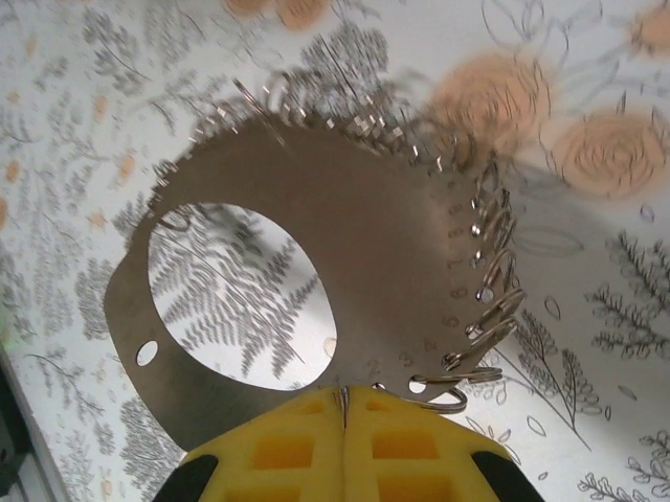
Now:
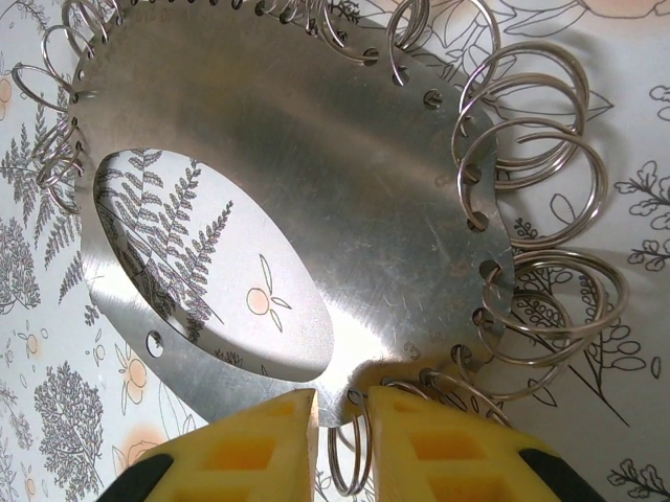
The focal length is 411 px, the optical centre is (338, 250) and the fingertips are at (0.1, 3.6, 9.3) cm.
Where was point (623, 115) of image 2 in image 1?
[591, 253]
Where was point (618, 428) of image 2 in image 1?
[584, 452]
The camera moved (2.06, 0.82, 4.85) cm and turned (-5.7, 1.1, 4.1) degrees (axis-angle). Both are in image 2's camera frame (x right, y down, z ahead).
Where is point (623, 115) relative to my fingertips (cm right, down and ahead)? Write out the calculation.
In image 1: (591, 253)
Lens distortion: small
With the camera's turn undone = (591, 253) rotated by (5.7, -1.1, -4.1) degrees = (580, 194)
Shift in y = 194 − 115 = 79 px
Pixels from centre = 194 − 250 = -56 px
Depth = (focal length × move down − pixels from centre × move ahead) / shift = (411 × 0.82 − (-56) × 4.85) / 79 = (337.02 − (-271.6)) / 79 = 608.62 / 79 = 7.7 cm
Right of the camera = (x − centre x) × depth / focal length = (623 − 338) × 7.7 / 411 = 5.3 cm
Down from the camera = (y − centre y) × depth / focal length = (115 − 250) × 7.7 / 411 = -2.5 cm
From the fingertips = (right, down, depth) − fingertips = (5.3, -2.5, 7.7) − (0.1, 3.6, 9.3) = (5.2, -6.1, -1.6) cm
Between the fingers? no
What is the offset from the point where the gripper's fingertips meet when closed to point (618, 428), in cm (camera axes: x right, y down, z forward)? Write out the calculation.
In image 1: (584, 452)
Lens distortion: small
With the camera's turn undone = (584, 452) rotated by (5.7, -1.1, -4.1) degrees = (576, 385)
Shift in y = 385 − 428 = -43 px
Pixels from centre = 385 − 250 = 135 px
Depth = (focal length × move down − pixels from centre × move ahead) / shift = (411 × 0.82 − 135 × 4.85) / (-43) = (337.02 − 654.75) / (-43) = -317.73 / (-43) = 7.4 cm
Right of the camera = (x − centre x) × depth / focal length = (618 − 338) × 7.4 / 411 = 5.0 cm
Down from the camera = (y − centre y) × depth / focal length = (428 − 250) × 7.4 / 411 = 3.2 cm
From the fingertips = (right, down, depth) − fingertips = (5.0, 3.2, 7.4) − (0.1, 3.6, 9.3) = (4.9, -0.4, -1.9) cm
Between the fingers? no
